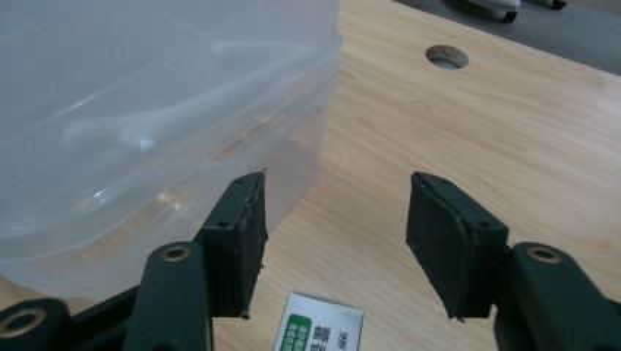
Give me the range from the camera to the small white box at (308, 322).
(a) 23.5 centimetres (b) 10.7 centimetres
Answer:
(b)
